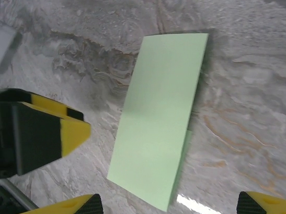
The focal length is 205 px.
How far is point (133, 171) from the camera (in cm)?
26.0
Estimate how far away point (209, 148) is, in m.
0.207
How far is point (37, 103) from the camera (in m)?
0.232
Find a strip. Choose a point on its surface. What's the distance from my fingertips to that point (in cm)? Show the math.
Where the fingertips would meet: at (169, 202), depth ≈ 9.3 cm
Strip: at (161, 115), depth ≈ 23.7 cm
Forward = object depth - fingertip depth = 23.7 - 9.3 = 14.4 cm
Right of the fingertips ≈ -0.8 cm
Down from the fingertips ≈ -4.8 cm
Total distance = sqrt(forward^2 + right^2 + down^2) = sqrt(14.4^2 + (-0.8)^2 + (-4.8)^2) = 15.2 cm
